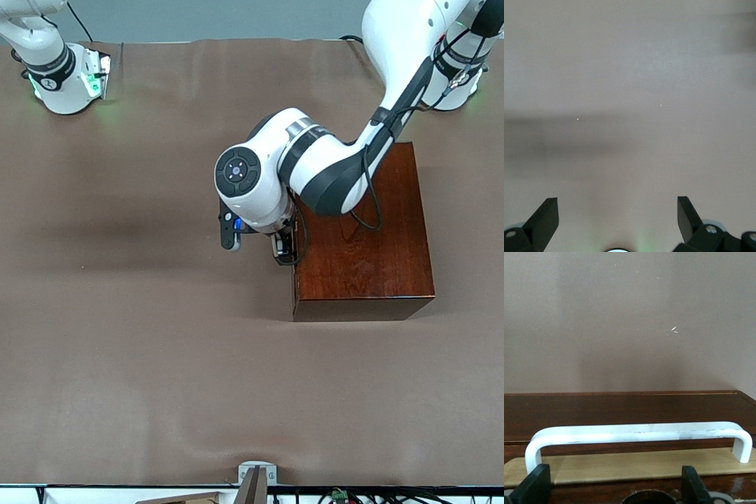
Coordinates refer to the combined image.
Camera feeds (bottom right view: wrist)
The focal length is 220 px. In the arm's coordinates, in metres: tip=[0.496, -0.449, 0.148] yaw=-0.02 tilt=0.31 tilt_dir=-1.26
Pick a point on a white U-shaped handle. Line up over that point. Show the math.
White U-shaped handle: at (636, 434)
Spot straight below the gripper: (615, 478)
Gap right in the picture ≈ 0.016 m
Gap up in the picture ≈ 0.034 m
Picture right, in the arm's axes = (cos(yaw), sin(yaw)) = (cos(-0.02), sin(-0.02)) = (1.000, -0.020)
Picture up, in the arm's axes = (-sin(yaw), cos(yaw)) = (0.020, 1.000)
Move = gap right × picture right + gap up × picture up = 0.016 × (1.000, -0.020) + 0.034 × (0.020, 1.000) = (0.017, 0.034) m
Goal = tip + move = (0.496, -0.449) + (0.017, 0.034) = (0.513, -0.415) m
Length of the move = √(0.017² + 0.034²) = 0.038 m
Lined up already (within 0.02 m)? 0.038 ≥ 0.02, so no
